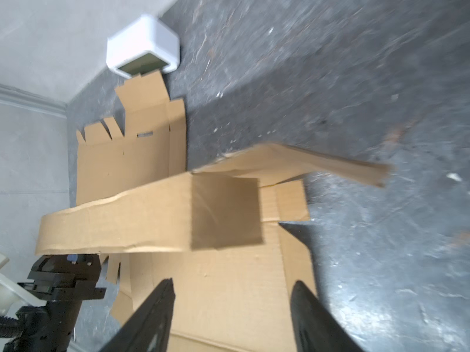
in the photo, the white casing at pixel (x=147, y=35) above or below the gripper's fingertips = above
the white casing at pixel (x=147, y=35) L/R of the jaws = left
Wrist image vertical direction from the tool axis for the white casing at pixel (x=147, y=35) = up
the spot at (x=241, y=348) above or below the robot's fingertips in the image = below
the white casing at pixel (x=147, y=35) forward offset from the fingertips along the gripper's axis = 30.7 cm
